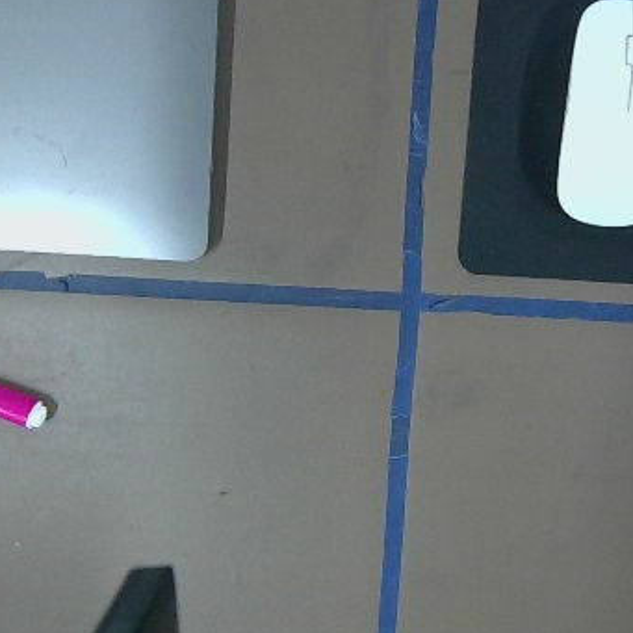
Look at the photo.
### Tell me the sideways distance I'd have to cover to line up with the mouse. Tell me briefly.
113 mm right or so.

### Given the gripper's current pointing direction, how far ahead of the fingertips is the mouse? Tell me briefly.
276 mm forward.

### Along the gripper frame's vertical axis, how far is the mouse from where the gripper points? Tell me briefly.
Around 123 mm up, I think.

